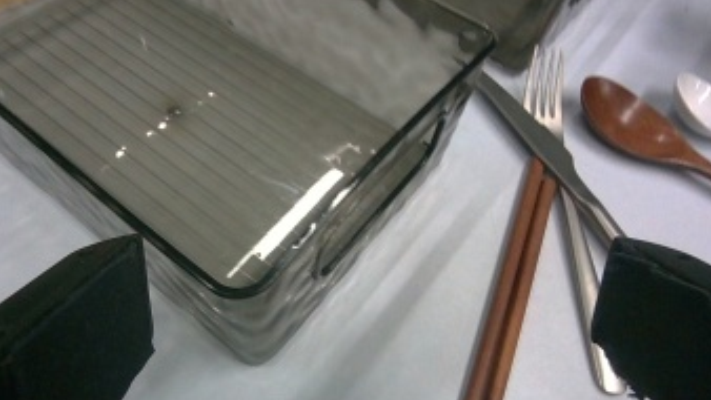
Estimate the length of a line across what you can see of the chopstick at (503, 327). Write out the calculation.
True span ≈ 1.5 cm
Endpoints: (484, 322), (518, 331)
Span in the image = √((518 - 484)² + (331 - 322)²) = 35 px
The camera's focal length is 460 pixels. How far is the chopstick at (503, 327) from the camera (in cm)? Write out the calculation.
Depth = focal length · true span / span in the image = 460 · 1.5 / 35 = 19.7 cm
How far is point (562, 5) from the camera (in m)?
0.25
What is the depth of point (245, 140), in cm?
24.5
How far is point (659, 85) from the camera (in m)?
0.29
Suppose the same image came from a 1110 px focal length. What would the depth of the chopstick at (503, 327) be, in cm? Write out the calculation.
Depth = focal length · true span / span in the image = 1110 · 1.5 / 35 = 47.6 cm
